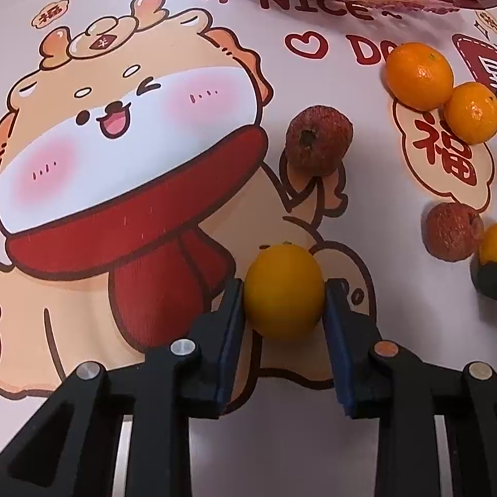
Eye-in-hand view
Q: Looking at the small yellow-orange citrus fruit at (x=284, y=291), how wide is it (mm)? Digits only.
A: 28
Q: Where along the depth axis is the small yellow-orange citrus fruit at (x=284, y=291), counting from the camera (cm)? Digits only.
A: 10.1
